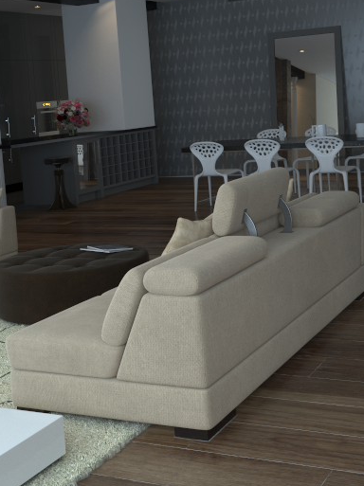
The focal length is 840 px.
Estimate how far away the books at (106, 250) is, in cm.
579.4
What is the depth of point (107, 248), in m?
5.787
